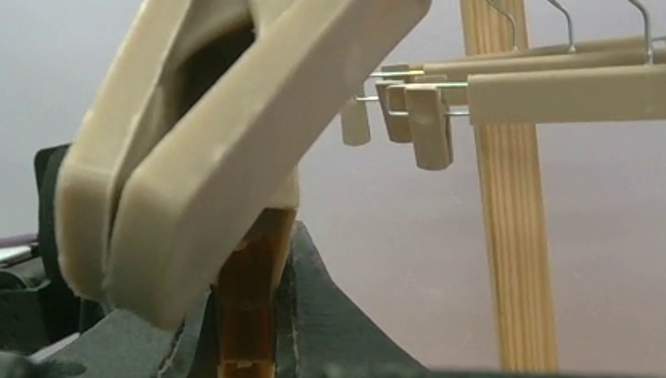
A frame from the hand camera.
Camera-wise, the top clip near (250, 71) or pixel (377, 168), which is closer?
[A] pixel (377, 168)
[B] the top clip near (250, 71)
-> B
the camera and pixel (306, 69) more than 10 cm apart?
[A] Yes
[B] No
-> B
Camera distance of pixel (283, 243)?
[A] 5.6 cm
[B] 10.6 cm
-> B
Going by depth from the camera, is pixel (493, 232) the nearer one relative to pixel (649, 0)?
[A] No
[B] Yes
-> B
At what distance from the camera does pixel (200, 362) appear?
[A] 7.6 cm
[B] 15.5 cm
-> A
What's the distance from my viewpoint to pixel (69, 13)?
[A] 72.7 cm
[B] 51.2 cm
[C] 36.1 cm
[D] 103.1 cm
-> A
